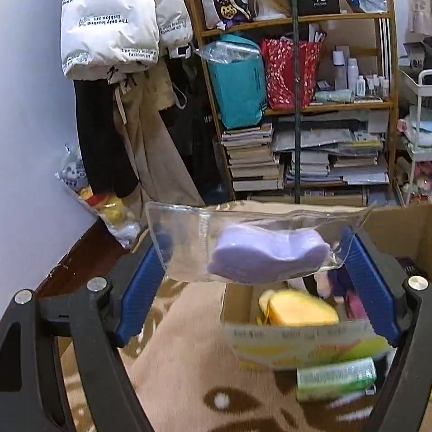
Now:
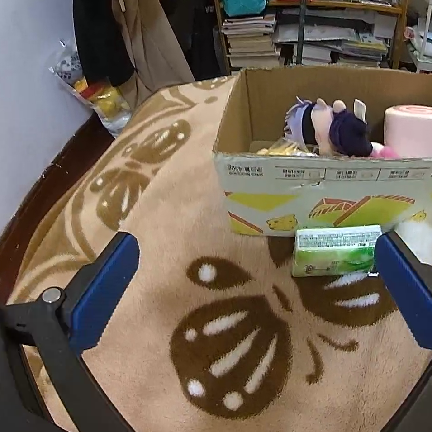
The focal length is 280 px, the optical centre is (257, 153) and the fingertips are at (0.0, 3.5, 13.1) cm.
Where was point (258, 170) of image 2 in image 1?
[260, 333]
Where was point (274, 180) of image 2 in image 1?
[275, 338]
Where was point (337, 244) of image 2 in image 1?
[333, 379]
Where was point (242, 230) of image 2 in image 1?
[251, 366]
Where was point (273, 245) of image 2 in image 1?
[279, 378]
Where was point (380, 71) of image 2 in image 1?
[372, 209]
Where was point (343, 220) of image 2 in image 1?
[338, 357]
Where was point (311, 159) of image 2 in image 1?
[304, 327]
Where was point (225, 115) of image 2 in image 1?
[228, 286]
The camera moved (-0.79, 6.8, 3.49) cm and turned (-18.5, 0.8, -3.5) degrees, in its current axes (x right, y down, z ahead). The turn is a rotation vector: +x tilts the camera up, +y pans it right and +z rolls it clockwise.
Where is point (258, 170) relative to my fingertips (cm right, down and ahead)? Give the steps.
In image 1: (260, 333)
Lens distortion: too large to triangulate
Depth ~ 19.9 cm
Right of the camera = (x - centre x) * depth / focal length = (258 - 257) * 19.9 / 280 = 0.1 cm
Down from the camera = (y - centre y) * depth / focal length = (170 - 153) * 19.9 / 280 = 1.2 cm
From the fingertips = (right, down, depth) - fingertips = (0.1, 1.2, 19.9) - (0.0, 3.5, 13.1) = (0.1, -2.3, 6.8) cm
Is that point where the fingertips would close? no
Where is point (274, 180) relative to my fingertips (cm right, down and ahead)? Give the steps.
In image 1: (275, 338)
Lens distortion: too large to triangulate
Depth ~ 20.4 cm
Right of the camera = (x - centre x) * depth / focal length = (274 - 257) * 20.4 / 280 = 1.2 cm
Down from the camera = (y - centre y) * depth / focal length = (180 - 153) * 20.4 / 280 = 2.0 cm
From the fingertips = (right, down, depth) - fingertips = (1.2, 2.0, 20.4) - (0.0, 3.5, 13.1) = (1.2, -1.5, 7.3) cm
Is that point where the fingertips would close? no
